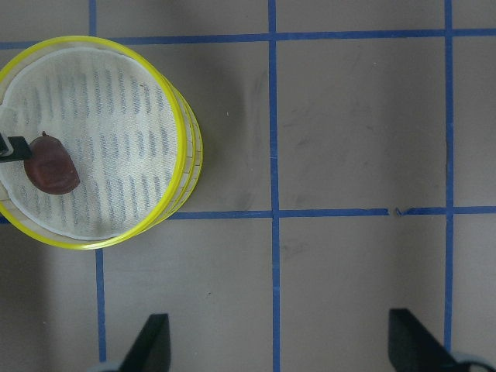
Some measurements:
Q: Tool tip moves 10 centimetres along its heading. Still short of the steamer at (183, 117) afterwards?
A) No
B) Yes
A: B
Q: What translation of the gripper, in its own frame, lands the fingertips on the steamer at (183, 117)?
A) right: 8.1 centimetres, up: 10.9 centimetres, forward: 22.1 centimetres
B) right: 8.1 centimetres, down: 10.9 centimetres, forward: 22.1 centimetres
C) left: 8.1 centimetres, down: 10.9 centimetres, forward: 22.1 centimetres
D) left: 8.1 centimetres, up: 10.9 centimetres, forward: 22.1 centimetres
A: D
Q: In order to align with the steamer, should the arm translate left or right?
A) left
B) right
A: A
